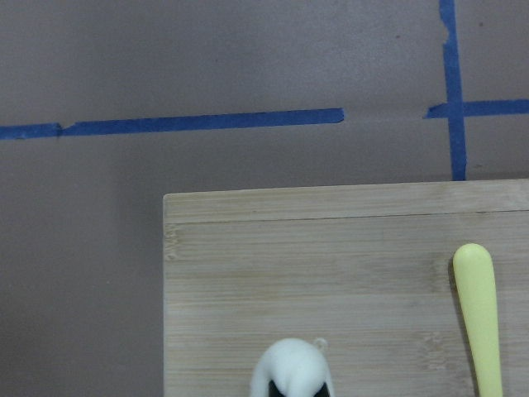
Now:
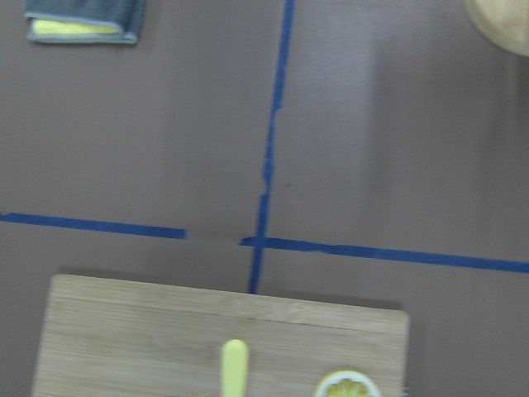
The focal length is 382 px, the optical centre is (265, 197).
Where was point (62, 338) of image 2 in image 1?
[194, 285]
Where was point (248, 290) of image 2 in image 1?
[454, 178]
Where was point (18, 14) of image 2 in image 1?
out of view
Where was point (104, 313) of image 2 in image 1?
[253, 237]
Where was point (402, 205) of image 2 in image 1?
out of view
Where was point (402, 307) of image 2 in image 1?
out of view
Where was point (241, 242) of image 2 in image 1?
[428, 114]
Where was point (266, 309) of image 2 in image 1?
[501, 194]
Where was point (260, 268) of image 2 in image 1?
[466, 145]
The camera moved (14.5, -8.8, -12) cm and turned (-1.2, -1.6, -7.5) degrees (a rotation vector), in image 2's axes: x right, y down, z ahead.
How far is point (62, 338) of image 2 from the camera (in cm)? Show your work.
Same point in image 1: (194, 285)
Lens distortion: small
With the camera's turn undone = (194, 285) rotated by (1.2, 1.6, 7.5) degrees = (195, 267)
Disparity in x = 195 − 62 = 133 px
Pixels from centre = 195 − 265 = -70 px
Depth = (focal length × move right − pixels from centre × move ahead) ÷ disparity = (382 × 14.5 − (-70) × (-12)) ÷ 133 = (5539 − 840) ÷ 133 = 4699 ÷ 133 = 35.3 cm
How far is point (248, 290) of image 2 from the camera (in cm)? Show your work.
Same point in image 1: (454, 178)
Lens distortion: small
With the camera's turn undone = (454, 178) rotated by (1.2, 1.6, 7.5) degrees = (469, 196)
Disparity in x = 469 − 248 = 221 px
Pixels from centre = 469 − 265 = 204 px
Depth = (focal length × move right − pixels from centre × move ahead) ÷ disparity = (382 × 14.5 − 204 × (-12)) ÷ 221 = (5539 − (-2448)) ÷ 221 = 7987 ÷ 221 = 36.1 cm
